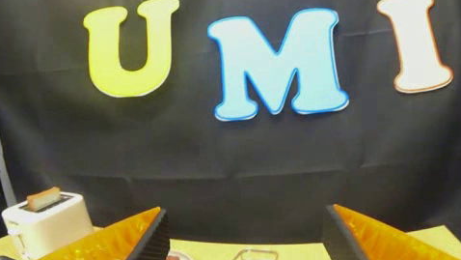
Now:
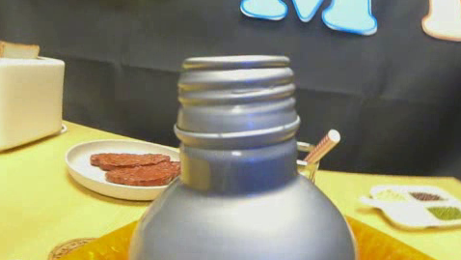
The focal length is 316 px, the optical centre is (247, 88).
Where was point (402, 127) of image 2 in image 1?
[393, 187]
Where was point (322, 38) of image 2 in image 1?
[297, 124]
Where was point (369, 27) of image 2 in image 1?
[340, 102]
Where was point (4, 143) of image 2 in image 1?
out of view
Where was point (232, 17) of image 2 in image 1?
[211, 123]
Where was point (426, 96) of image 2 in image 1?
[412, 153]
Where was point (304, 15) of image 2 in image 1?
[274, 109]
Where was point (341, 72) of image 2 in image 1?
[322, 153]
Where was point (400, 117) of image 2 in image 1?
[389, 179]
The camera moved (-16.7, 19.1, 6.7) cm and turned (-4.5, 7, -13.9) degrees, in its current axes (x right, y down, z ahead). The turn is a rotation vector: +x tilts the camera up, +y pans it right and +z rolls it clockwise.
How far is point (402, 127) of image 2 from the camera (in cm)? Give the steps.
Same point in image 1: (393, 187)
Lens distortion: too large to triangulate
Estimated depth ≈ 69.5 cm
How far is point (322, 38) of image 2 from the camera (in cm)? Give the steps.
Same point in image 1: (297, 124)
Lens distortion: too large to triangulate
Estimated depth ≈ 70.9 cm
